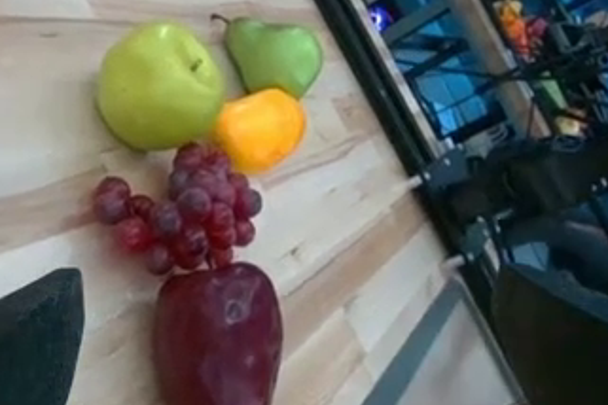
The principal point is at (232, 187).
What translation vector, in centimeters, points from the camera to the green pear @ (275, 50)? Axes: x right, y up, z backward.
Answer: 3.5, 11.4, -50.7
